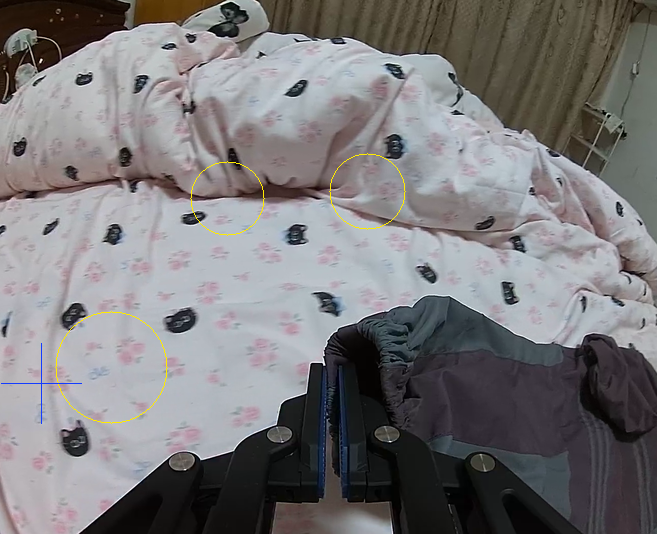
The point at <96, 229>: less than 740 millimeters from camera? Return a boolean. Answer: True
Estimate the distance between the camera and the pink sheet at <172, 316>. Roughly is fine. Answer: 262 millimeters.
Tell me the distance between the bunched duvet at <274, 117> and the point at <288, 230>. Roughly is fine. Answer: 139 millimeters.
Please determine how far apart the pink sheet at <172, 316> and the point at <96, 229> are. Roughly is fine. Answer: 177 millimeters.
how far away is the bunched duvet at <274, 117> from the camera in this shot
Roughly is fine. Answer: 330 millimeters.
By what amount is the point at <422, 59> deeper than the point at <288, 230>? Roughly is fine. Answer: 373 millimeters.
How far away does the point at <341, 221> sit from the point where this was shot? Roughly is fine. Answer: 386 millimeters.
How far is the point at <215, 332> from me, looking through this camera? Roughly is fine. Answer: 257 millimeters.
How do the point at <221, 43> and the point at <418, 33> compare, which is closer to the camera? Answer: The point at <221, 43>.
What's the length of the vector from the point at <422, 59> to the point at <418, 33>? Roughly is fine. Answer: 1048 millimeters.
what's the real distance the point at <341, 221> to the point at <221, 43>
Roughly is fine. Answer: 520 millimeters.
